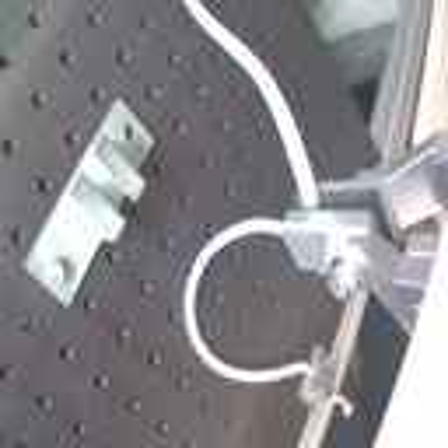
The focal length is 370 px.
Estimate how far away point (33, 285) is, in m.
0.177
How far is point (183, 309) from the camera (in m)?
0.233
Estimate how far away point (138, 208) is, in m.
0.215
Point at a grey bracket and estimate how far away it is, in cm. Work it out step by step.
Position in the image: (89, 204)
Edge pixels: (67, 189), (125, 222)
Apparent span = sqrt((125 - 67)^2 + (222 - 189)^2) = 67 px
True span: about 3.1 cm
Depth = focal length * true span / apparent span = 370 * 3.1 / 67 = 17.1 cm
